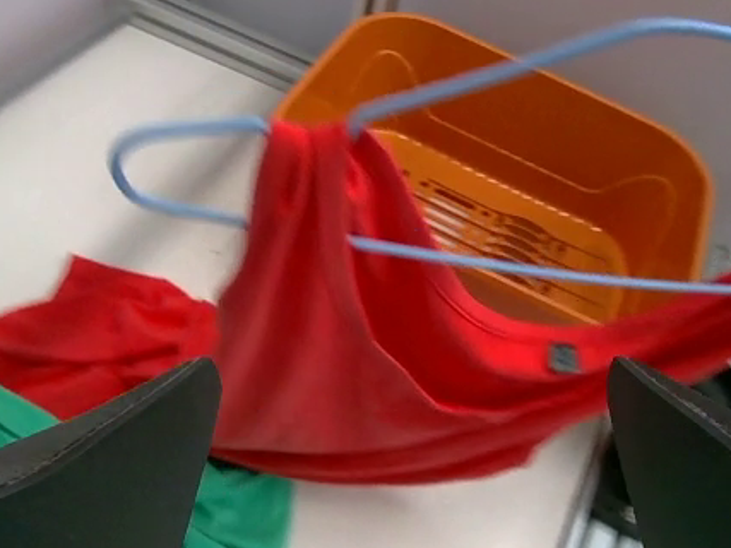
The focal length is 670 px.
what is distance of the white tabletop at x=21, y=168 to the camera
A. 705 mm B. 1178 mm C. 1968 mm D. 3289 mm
A
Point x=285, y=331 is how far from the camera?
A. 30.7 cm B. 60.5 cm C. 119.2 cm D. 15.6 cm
A
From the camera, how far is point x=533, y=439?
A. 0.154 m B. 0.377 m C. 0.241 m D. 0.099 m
B
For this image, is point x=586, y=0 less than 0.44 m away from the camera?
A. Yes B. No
B
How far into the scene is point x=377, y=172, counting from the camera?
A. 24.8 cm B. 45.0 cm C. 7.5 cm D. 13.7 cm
A
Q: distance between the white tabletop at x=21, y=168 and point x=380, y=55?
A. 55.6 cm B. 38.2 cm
B
